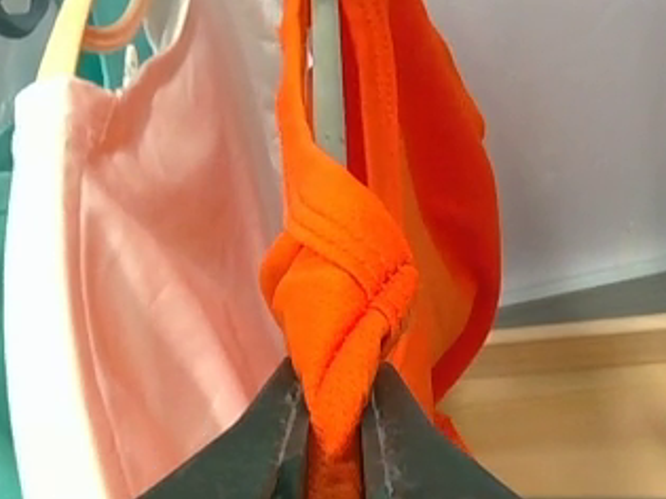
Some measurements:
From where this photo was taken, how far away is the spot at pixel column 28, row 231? Somewhere near 245 millimeters.
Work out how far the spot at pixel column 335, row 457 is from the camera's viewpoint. Roughly 105 millimeters from the viewpoint.
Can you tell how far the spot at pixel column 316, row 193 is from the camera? Maybe 143 millimeters.
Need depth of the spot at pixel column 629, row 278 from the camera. Maybe 780 millimeters.
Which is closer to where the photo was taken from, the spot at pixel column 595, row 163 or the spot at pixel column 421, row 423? The spot at pixel column 421, row 423, I think.
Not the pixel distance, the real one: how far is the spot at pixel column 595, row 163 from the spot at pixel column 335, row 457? roughly 663 millimeters
